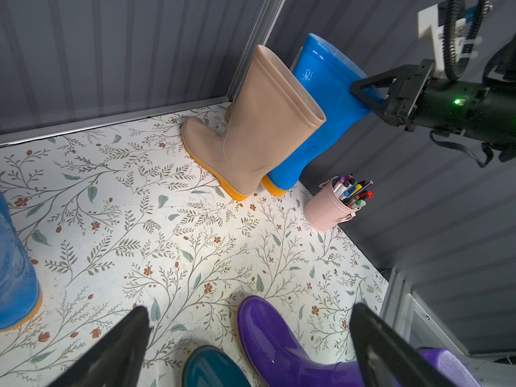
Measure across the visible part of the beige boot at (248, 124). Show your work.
Physical span ≈ 26.7 cm
Opposite edges: (206, 167), (295, 79)
Apparent span = sqrt((295 - 206)^2 + (167 - 79)^2) = 125 px
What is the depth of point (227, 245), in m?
0.46
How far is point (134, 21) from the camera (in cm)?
40.9
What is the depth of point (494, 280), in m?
0.51
